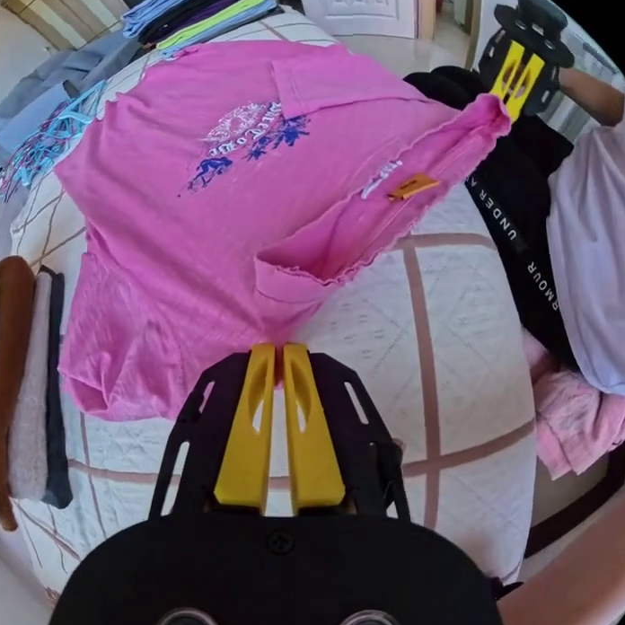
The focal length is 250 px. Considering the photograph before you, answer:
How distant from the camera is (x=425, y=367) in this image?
0.222 m

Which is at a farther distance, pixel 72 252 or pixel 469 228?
pixel 72 252

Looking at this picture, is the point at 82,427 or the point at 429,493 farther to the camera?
the point at 82,427

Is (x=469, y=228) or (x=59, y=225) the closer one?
(x=469, y=228)

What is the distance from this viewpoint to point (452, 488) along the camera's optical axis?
0.619 feet

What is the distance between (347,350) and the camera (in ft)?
0.765

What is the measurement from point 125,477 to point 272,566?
345 millimetres

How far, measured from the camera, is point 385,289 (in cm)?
24.4

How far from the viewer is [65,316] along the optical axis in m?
0.294

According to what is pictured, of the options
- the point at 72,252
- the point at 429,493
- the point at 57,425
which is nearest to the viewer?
the point at 429,493

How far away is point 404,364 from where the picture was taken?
225 millimetres

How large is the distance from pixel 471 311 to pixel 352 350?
5.20 inches

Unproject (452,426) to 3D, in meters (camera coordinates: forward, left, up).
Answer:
(0.206, -0.136, -0.101)

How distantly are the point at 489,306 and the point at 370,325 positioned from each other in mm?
137

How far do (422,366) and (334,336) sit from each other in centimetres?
8.8

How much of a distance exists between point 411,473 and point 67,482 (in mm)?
510

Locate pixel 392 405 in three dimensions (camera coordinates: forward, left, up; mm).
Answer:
(216, -76, -82)

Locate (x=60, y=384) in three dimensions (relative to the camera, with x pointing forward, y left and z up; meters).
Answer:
(0.263, 0.409, -0.105)

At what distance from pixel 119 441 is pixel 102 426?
40 mm

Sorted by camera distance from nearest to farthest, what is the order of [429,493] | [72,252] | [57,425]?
[429,493] < [57,425] < [72,252]

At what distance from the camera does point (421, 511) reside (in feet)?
0.607

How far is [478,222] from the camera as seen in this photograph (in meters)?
0.270

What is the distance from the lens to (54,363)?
261 millimetres
